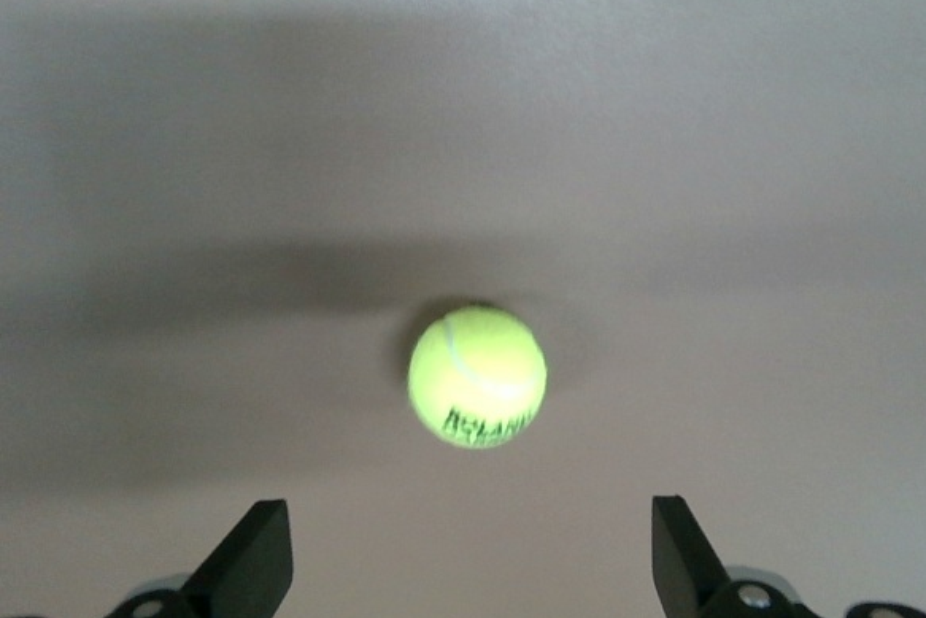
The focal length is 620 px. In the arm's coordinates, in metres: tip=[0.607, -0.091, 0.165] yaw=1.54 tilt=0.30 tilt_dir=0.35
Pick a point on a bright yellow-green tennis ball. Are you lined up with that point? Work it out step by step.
Bright yellow-green tennis ball: pixel (478, 369)
Where the gripper would land: (449, 277)
Error right in the picture ≈ 0.011 m
Error up in the picture ≈ -0.024 m
Picture right, in the arm's axes = (cos(yaw), sin(yaw)) = (cos(1.54), sin(1.54)) = (0.031, 1.000)
Picture up, in the arm's axes = (-sin(yaw), cos(yaw)) = (-1.000, 0.031)
Move = error right × picture right + error up × picture up = 0.011 × (0.031, 1.000) + (-0.024) × (-1.000, 0.031) = (0.024, 0.010) m
New position = tip + move = (0.607, -0.091) + (0.024, 0.010) = (0.631, -0.081) m
Length of the move = √(0.024² + 0.010²) = 0.026 m
Lined up (within 0.02 m)? 0.026 ≥ 0.02, so no
